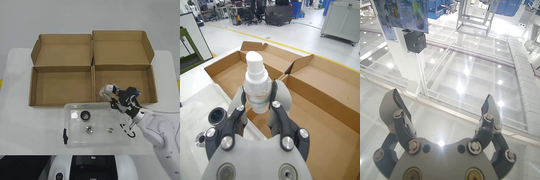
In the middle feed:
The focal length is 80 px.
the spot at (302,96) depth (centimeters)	33
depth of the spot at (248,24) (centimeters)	319
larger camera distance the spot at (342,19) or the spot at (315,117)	spot at (342,19)
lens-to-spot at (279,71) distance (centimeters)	33
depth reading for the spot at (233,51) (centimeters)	56
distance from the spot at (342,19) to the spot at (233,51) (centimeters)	245
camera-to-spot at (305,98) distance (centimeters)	32
